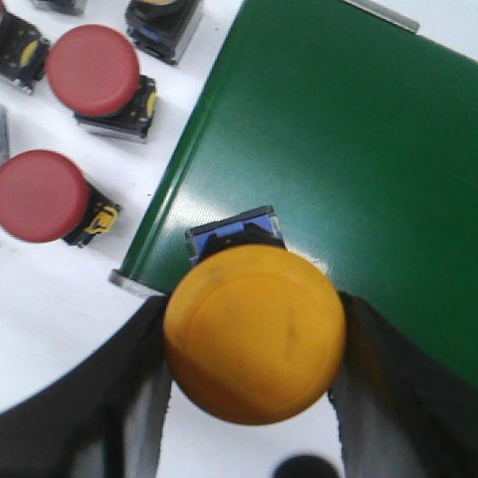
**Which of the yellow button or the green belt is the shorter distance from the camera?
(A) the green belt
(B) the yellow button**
B

